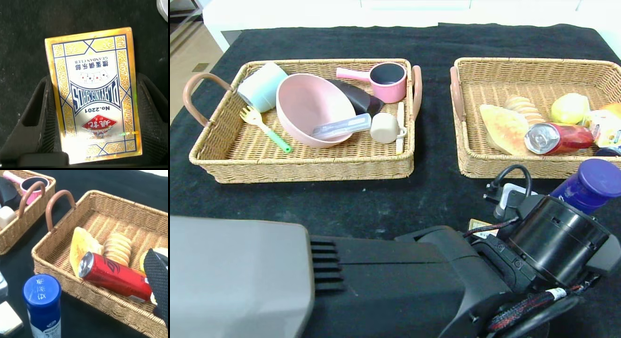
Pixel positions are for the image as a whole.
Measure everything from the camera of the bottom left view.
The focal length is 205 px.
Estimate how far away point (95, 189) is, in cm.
69.7
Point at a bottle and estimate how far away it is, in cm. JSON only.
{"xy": [43, 311], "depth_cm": 25.5}
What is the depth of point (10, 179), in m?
0.642
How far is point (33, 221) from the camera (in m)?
0.592
